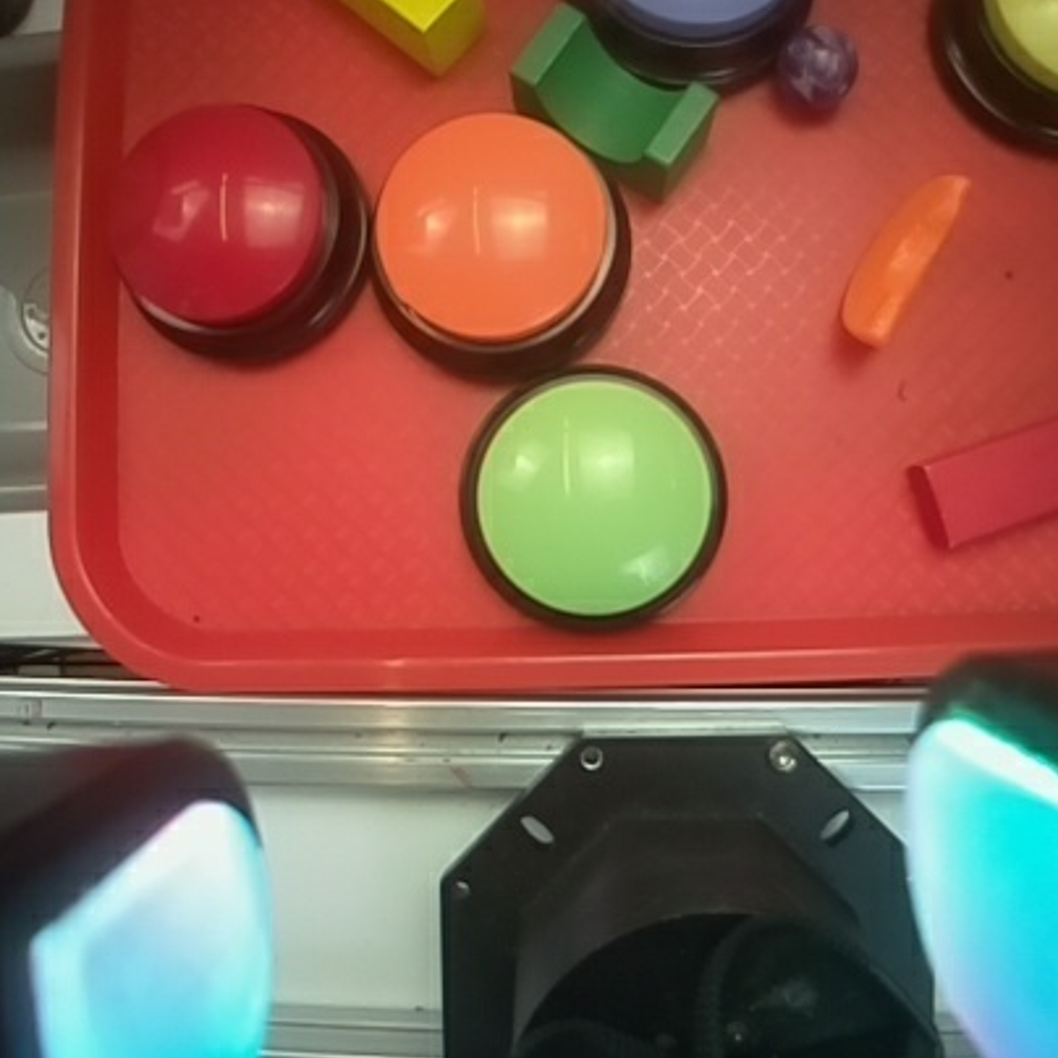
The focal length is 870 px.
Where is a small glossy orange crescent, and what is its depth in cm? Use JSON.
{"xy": [902, 255], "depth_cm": 27.7}
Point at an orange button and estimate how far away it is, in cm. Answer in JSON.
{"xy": [496, 231], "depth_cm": 26.4}
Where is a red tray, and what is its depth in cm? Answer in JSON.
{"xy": [328, 606], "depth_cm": 29.1}
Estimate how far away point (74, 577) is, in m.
0.28
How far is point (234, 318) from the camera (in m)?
0.27
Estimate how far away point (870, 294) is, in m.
0.28
